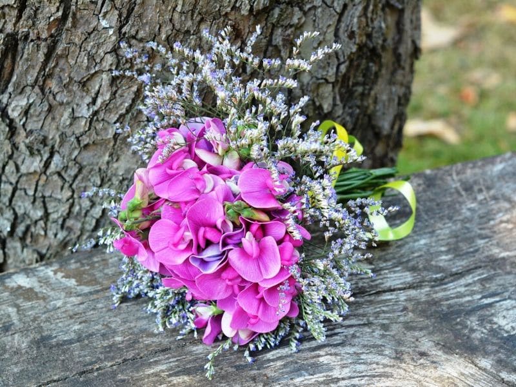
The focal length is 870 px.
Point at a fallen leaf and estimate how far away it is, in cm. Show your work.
Location: (431, 129)
Endpoints: (405, 124), (460, 137)
Span in the image = sqrt((460 - 405)^2 + (137 - 124)^2) = 57 px
Physical span: about 8.0 cm
Distance from the camera = focal length * physical span / span in the image = 870 * 8.0 / 57 = 122.1 cm
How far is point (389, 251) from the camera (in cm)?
72.9
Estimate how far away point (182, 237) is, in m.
0.595
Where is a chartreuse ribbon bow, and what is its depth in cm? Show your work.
Location: (378, 191)
Endpoints: (326, 120), (406, 235)
Span in the image = sqrt((406 - 326)^2 + (235 - 120)^2) = 140 px
Physical span: about 11.7 cm
Distance from the camera = focal length * physical span / span in the image = 870 * 11.7 / 140 = 72.7 cm
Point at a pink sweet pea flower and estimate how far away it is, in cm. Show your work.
Location: (267, 301)
Endpoints: (239, 304), (295, 294)
Span in the image = sqrt((295 - 239)^2 + (304 - 294)^2) = 57 px
Physical span: about 3.9 cm
Distance from the camera = focal length * physical span / span in the image = 870 * 3.9 / 57 = 59.5 cm
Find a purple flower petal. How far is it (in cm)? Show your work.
Location: (257, 188)
Endpoints: (244, 170), (271, 208)
Span in the image = sqrt((271 - 244)^2 + (208 - 170)^2) = 47 px
Physical span: about 3.1 cm
Distance from the camera = focal length * physical span / span in the image = 870 * 3.1 / 47 = 57.4 cm
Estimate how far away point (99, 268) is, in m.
0.727
